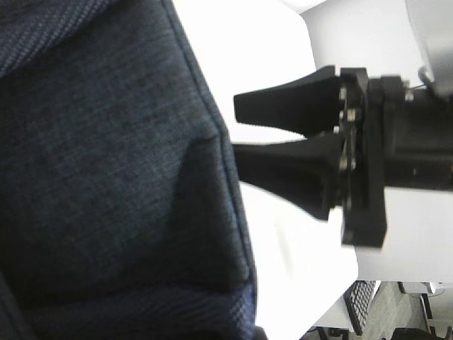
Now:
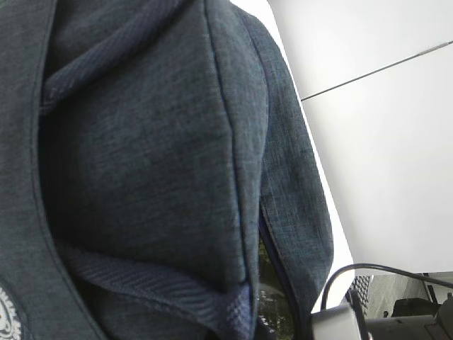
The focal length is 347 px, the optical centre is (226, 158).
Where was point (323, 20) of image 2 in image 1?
[349, 43]
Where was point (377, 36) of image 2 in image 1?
[397, 61]
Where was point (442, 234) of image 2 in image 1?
[441, 248]
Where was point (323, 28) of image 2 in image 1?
[349, 50]
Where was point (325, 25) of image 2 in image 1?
[351, 47]
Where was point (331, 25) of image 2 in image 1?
[356, 48]
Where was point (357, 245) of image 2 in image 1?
[361, 252]
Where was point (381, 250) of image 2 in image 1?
[383, 259]
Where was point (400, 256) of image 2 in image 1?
[400, 266]
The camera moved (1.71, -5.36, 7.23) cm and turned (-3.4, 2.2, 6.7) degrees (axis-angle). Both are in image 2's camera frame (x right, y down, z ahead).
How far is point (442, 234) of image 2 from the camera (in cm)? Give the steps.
Match in image 1: (441, 248)
Lens distortion: small
Without the rotation = (441, 248) rotated by (3.4, -2.2, -6.7) degrees = (428, 201)
Shift in y = 201 − 234 = -33 px
Pixels from centre = 201 − 158 = 43 px
Depth = (focal length × move down − pixels from centre × move ahead) ÷ shift = (347 × (-5.36) − 43 × 7.23) ÷ (-33) = (-1859.92 − 310.89) ÷ (-33) = -2170.81 ÷ (-33) = 65.8 cm
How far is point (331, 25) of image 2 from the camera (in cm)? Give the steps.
Match in image 1: (356, 48)
Lens distortion: small
Without the rotation = (356, 48) rotated by (3.4, -2.2, -6.7) degrees = (329, 13)
Shift in y = 13 − 25 = -12 px
Pixels from centre = 13 − 158 = -145 px
Depth = (focal length × move down − pixels from centre × move ahead) ÷ shift = (347 × (-5.36) − (-145) × 7.23) ÷ (-12) = (-1859.92 − (-1048.35)) ÷ (-12) = -811.57 ÷ (-12) = 67.6 cm
